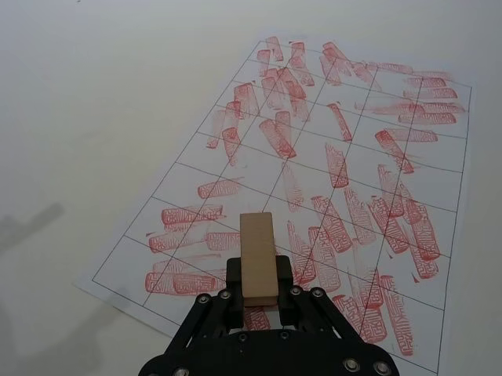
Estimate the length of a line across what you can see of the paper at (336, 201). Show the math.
True span ≈ 20.6 cm
Endpoints: (162, 172), (460, 222)
Span in the image = sqrt((460 - 162)^2 + (222 - 172)^2) = 302 px
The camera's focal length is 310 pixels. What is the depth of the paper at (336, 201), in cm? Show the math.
Depth = focal length * true span / span in the image = 310 * 20.6 / 302 = 21.1 cm
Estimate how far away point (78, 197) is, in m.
0.223
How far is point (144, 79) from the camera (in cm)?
28.2
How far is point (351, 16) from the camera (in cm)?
31.8
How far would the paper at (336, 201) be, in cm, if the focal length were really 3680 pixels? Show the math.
Depth = focal length * true span / span in the image = 3680 * 20.6 / 302 = 251.0 cm
